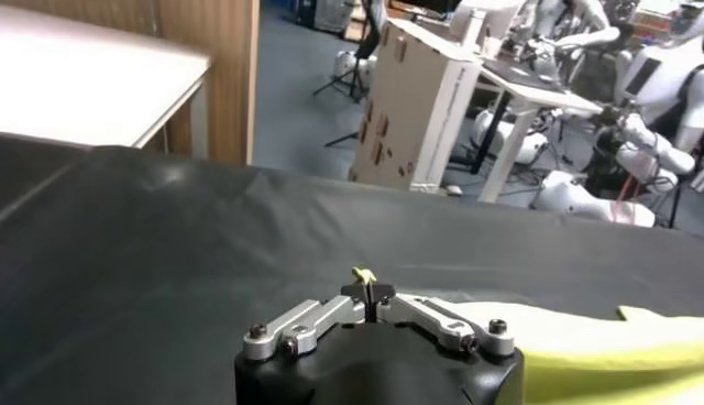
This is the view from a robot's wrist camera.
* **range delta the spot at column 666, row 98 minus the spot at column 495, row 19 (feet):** -2
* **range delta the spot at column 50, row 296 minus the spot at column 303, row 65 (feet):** -12
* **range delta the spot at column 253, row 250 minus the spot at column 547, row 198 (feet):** -6
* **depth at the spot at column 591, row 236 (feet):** 2
